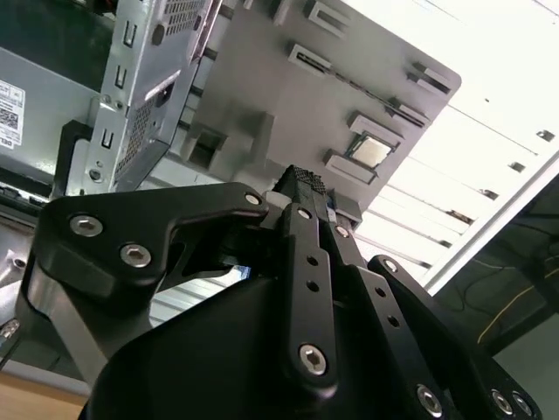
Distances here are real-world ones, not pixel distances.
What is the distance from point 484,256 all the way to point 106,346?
1674 millimetres

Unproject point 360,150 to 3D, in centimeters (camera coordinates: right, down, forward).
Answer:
(8.5, -5.9, 35.7)

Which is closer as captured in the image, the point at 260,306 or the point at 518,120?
the point at 260,306

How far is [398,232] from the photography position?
0.431 meters

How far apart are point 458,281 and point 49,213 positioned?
174.0cm

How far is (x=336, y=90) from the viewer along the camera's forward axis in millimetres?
333

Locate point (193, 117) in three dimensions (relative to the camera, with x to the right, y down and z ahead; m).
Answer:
(-0.087, -0.094, 0.358)

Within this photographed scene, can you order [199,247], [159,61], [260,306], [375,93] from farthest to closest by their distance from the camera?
1. [375,93]
2. [159,61]
3. [199,247]
4. [260,306]

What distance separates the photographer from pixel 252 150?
288mm

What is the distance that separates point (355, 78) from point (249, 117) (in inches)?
4.32

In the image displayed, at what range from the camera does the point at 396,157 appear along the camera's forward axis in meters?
0.369

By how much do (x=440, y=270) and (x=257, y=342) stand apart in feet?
1.486

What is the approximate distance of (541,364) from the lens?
5.088 ft

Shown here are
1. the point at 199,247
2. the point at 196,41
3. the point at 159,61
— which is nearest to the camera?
the point at 199,247

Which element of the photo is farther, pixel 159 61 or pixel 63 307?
pixel 159 61

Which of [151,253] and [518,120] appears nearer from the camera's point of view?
[151,253]

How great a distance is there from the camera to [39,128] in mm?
207

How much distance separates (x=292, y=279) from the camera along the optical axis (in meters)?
0.083

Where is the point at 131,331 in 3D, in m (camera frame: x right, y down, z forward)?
(-0.029, 0.024, 0.068)

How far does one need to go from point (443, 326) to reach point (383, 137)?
0.918 ft

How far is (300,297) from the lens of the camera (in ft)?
0.255

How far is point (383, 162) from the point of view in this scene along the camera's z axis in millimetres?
370

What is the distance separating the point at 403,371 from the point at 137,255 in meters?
0.059
